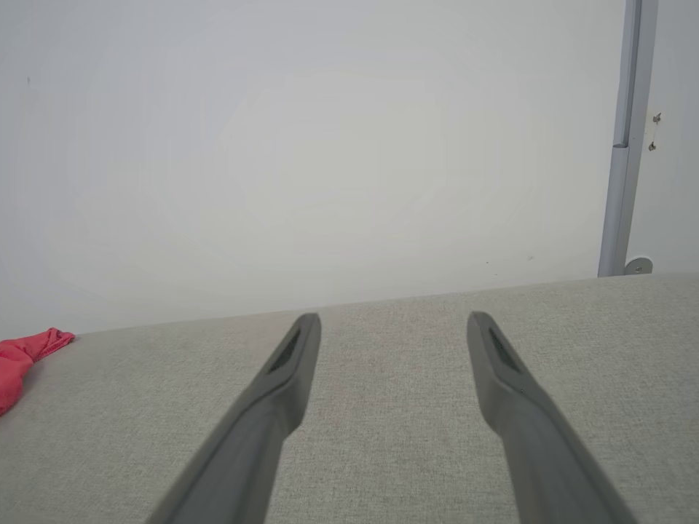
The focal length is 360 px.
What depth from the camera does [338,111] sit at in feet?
1.47

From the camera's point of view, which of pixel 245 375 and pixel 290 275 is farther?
pixel 290 275

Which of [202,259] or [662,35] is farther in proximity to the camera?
[202,259]

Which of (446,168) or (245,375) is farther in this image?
(446,168)

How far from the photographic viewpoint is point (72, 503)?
272 millimetres

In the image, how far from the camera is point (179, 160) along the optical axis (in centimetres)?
50.4

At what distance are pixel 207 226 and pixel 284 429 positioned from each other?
0.51 m

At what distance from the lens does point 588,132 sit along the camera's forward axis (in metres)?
0.41

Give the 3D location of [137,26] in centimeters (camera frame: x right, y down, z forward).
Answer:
(-25.0, -27.9, 43.6)

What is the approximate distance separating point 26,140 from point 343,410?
1.897 ft

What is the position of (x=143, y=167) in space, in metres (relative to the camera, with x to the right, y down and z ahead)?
(-0.282, -0.130, 0.518)

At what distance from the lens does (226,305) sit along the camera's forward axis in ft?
2.00

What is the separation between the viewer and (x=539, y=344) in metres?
0.28

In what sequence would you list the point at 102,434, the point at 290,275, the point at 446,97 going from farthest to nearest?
1. the point at 290,275
2. the point at 446,97
3. the point at 102,434

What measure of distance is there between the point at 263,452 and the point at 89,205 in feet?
2.04

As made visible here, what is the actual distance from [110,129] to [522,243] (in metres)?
0.58

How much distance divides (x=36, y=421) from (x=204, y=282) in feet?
0.88

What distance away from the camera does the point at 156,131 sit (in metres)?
0.49

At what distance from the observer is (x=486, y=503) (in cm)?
19.4

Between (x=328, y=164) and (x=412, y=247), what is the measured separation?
0.17m

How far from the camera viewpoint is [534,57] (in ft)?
1.28

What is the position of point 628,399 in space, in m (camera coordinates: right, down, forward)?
(0.189, 0.094, 0.224)

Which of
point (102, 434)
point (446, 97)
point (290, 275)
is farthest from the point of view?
point (290, 275)
